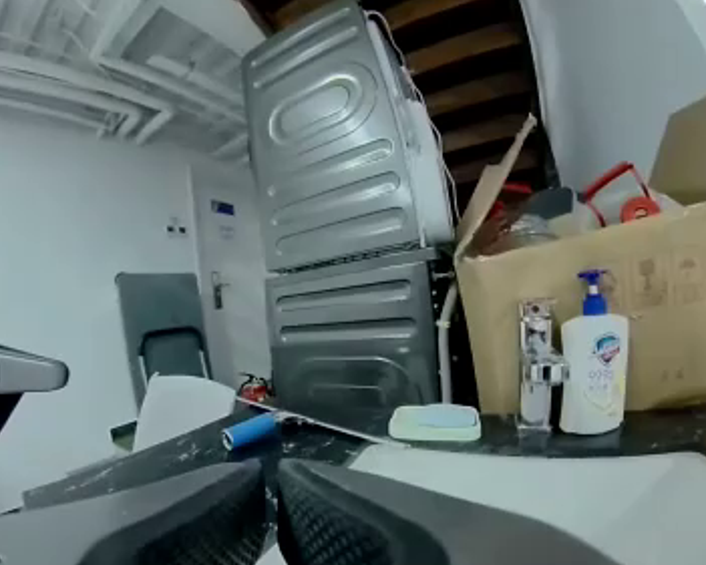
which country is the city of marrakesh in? morocco
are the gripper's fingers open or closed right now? the gripper looks closed, or very nearly so.
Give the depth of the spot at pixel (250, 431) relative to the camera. Approx. 39.5 centimetres.
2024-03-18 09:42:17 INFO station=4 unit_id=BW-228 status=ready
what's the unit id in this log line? BW-228
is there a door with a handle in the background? yes, there is
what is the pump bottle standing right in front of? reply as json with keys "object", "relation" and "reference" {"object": "pump bottle", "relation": "in front of", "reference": "cardboard box"}
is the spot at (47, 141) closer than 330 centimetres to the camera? Yes.
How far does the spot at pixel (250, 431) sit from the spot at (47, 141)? Approx. 241.5 centimetres.
